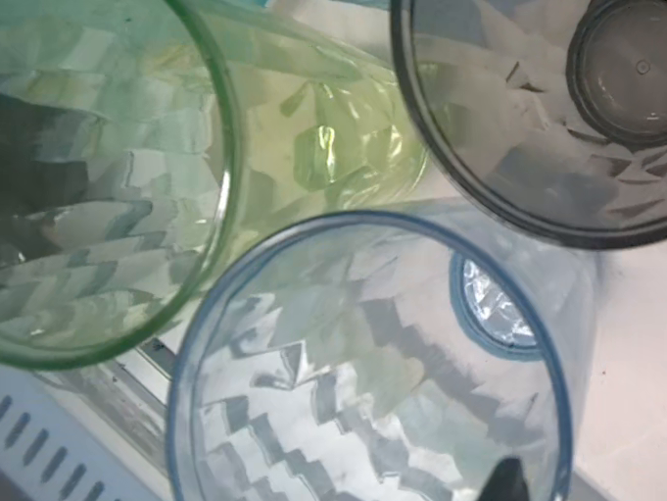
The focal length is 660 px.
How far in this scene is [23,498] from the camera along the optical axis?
0.382m

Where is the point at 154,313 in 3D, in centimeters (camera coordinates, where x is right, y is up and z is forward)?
(-3.3, -1.0, 16.7)

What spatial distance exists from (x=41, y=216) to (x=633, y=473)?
0.699ft

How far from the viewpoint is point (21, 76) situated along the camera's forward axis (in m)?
0.182

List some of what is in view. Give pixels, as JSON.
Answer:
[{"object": "smoky glass", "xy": [603, 15]}, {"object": "yellow-green glass", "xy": [40, 147]}, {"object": "pale blue glass", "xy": [366, 441]}]

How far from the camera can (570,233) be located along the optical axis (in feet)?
0.403

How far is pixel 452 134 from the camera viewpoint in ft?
0.449

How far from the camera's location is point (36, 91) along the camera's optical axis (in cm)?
18.5

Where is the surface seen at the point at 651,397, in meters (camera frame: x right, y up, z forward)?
(0.123, -0.058, 0.252)

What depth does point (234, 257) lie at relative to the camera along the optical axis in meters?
0.170

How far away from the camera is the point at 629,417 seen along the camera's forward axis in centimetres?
25.8

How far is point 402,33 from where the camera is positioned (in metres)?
0.134
